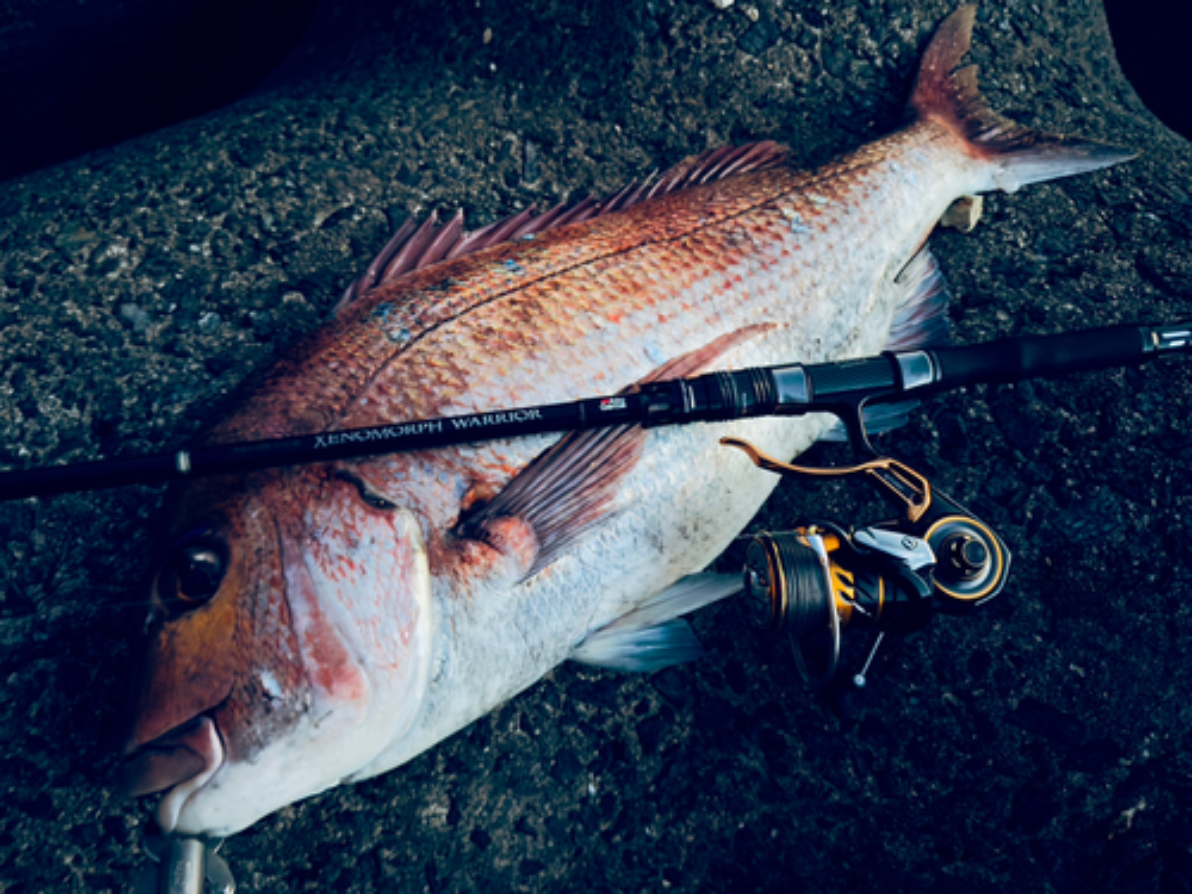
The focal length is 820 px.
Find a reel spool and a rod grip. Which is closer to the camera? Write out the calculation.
Reel spool: pixel (797, 597), depth ≈ 32.5 cm
Rod grip: pixel (1038, 356), depth ≈ 37.9 cm
Depths: 32.5 < 37.9
Closer to the camera: reel spool
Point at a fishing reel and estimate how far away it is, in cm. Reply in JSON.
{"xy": [868, 568], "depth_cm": 33.4}
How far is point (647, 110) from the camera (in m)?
0.499
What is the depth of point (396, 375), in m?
0.328
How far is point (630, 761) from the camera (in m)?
0.392
